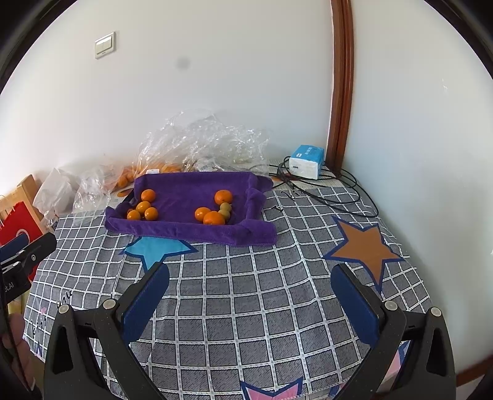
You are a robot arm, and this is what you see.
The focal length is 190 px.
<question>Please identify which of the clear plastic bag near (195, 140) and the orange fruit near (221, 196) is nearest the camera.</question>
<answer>orange fruit</answer>
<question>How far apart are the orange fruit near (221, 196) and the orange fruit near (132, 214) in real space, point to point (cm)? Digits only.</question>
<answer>21.4</answer>
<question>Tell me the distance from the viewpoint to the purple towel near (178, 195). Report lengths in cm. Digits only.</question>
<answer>47.5</answer>
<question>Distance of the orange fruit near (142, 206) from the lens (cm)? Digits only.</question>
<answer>40.1</answer>
